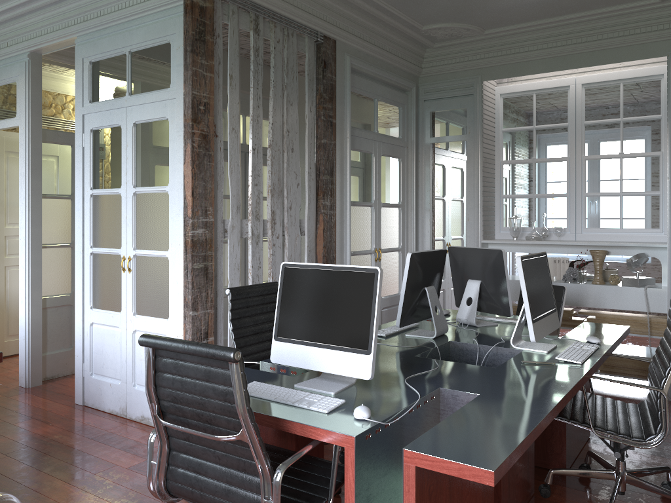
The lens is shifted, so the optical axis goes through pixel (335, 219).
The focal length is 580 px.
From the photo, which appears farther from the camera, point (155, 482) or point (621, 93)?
point (621, 93)

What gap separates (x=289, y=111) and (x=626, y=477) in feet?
9.66

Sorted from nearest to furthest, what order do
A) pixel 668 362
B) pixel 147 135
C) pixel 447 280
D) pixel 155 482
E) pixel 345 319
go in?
pixel 155 482, pixel 345 319, pixel 668 362, pixel 147 135, pixel 447 280

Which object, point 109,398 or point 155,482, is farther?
point 109,398

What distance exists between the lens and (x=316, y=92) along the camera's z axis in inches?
172

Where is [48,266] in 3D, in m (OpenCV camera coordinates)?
(-2.50, 0.41, 5.05)

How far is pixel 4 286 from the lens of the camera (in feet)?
19.2

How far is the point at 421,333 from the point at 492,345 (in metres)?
0.43

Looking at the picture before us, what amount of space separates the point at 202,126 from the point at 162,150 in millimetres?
641

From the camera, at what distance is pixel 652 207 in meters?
4.85

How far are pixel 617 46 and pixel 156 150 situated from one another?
12.0ft

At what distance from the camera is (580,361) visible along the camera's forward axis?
2656 mm

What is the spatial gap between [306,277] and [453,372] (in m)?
0.77

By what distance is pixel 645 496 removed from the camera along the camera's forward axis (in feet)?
9.58

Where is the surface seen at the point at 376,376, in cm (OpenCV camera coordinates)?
(17, 66, 245)

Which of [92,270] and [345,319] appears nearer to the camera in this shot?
[345,319]

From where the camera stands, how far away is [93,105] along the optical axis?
14.0ft

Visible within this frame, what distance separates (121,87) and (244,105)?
1890mm

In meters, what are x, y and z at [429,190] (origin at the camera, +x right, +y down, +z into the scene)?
(0.91, -0.28, 5.60)

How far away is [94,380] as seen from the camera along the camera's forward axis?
4269 mm

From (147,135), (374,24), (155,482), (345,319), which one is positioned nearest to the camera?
(155,482)

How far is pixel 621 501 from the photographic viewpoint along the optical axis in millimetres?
2872

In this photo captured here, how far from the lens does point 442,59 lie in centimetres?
545
